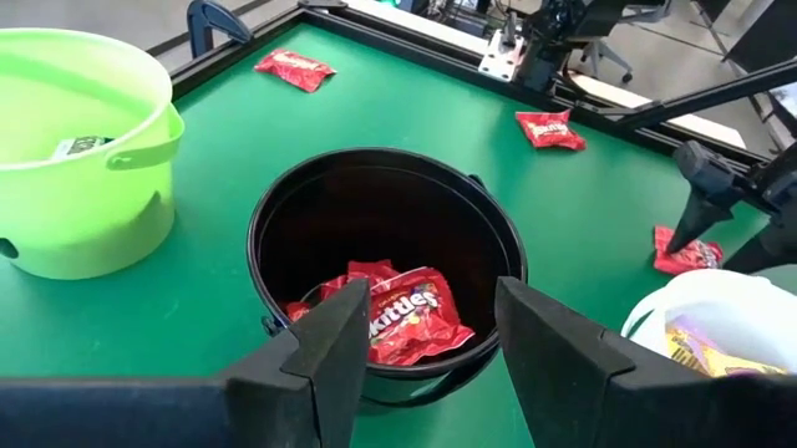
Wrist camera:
Query: Would swinging the camera left bring the green bucket seen at (87, 203) closer to the middle of the image?
(A) yes
(B) no
Result: A
Query: Does the green bucket seen at (87, 203) lie within pixel columns width / 2 to width?
(A) no
(B) yes
Result: A
